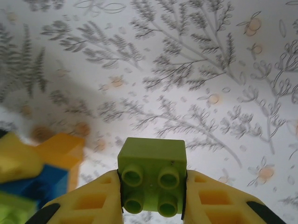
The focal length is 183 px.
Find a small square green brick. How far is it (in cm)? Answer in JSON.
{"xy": [152, 163], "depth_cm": 8.1}
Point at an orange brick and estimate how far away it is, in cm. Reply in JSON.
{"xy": [60, 149], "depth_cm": 17.8}
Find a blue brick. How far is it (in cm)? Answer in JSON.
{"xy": [40, 186], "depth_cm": 13.3}
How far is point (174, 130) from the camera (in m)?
0.188
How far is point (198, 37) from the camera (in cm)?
16.0
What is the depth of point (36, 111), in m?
0.212
